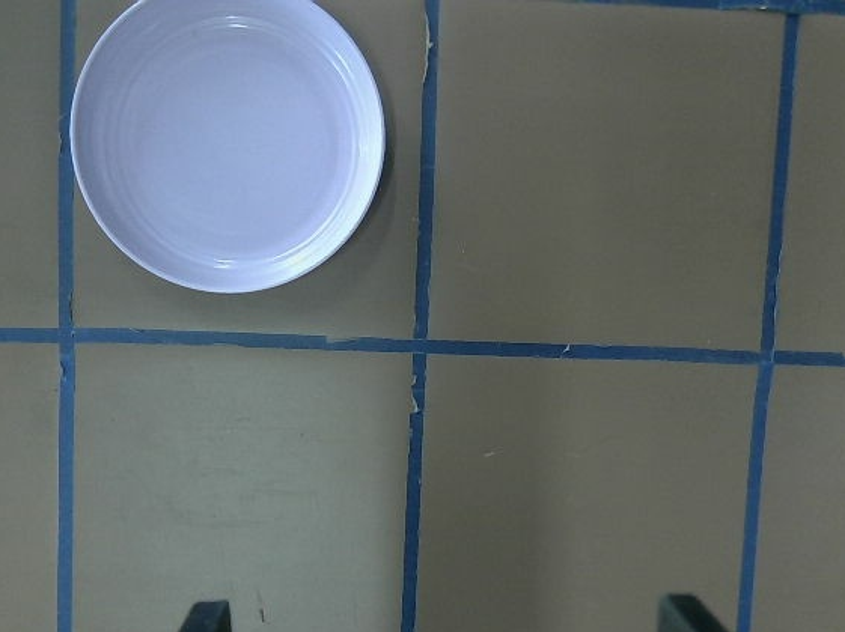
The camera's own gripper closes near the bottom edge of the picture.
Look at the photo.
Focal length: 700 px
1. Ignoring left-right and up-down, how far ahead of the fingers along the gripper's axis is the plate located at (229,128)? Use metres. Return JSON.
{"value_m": 0.330}
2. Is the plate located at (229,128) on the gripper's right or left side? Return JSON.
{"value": "left"}
